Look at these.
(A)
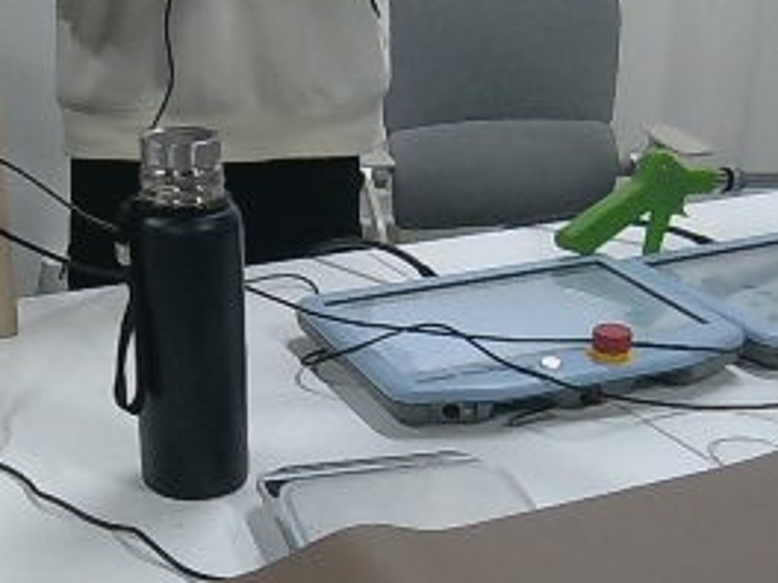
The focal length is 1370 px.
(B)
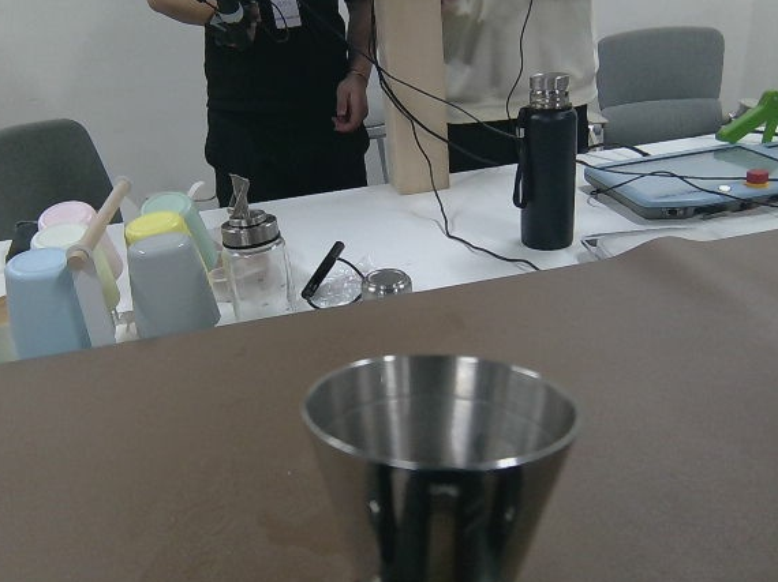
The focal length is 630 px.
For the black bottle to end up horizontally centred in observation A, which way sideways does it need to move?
right
